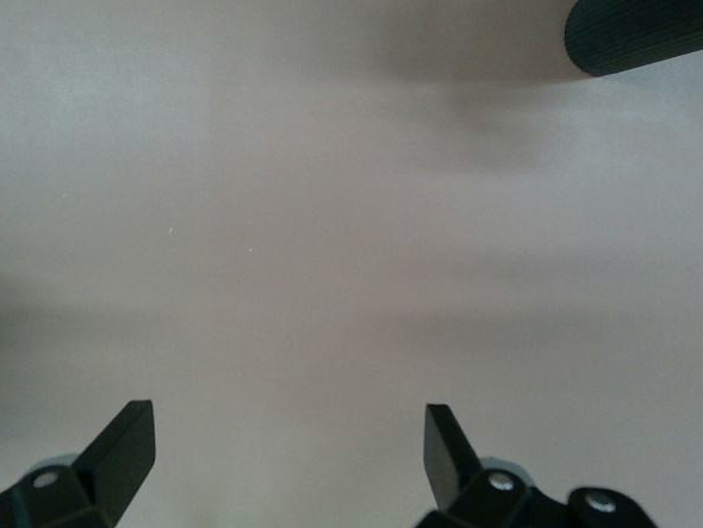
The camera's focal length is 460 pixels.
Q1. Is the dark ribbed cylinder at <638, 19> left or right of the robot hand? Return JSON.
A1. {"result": "right"}

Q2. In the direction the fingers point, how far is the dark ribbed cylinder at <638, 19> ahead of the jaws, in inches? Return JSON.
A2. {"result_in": 10.1}

